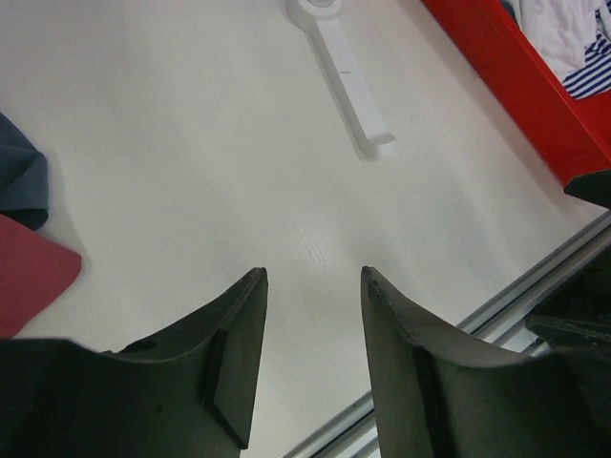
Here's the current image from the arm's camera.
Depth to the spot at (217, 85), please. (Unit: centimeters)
Looks like 36.5 cm.
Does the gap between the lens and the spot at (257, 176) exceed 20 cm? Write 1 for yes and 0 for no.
1
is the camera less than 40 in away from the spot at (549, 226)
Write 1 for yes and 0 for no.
1
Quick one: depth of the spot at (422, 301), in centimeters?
Approximately 39.3 cm.
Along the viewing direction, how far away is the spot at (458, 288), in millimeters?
I'd say 409 mm.
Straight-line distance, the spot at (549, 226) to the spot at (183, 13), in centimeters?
About 48.5 cm, straight-line.
